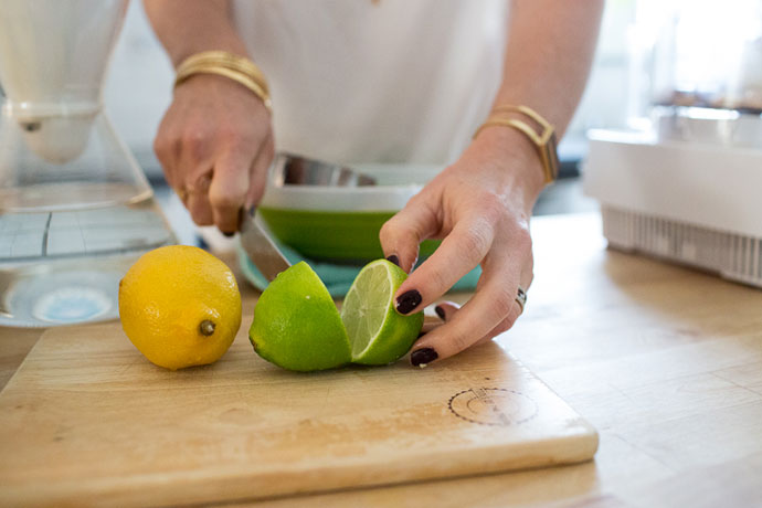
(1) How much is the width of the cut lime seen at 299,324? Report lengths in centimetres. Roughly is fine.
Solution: That'd be about 5 centimetres.
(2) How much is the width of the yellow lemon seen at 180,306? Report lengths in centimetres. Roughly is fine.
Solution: That'd be about 7 centimetres.
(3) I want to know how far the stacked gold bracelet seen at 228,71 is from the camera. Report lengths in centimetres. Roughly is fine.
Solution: Close to 77 centimetres.
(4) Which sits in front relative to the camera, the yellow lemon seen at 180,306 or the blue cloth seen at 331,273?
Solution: The yellow lemon is in front.
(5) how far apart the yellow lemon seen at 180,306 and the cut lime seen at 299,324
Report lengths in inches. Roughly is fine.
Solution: Somewhere around 3 inches.
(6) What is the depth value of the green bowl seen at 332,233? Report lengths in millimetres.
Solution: Roughly 795 millimetres.
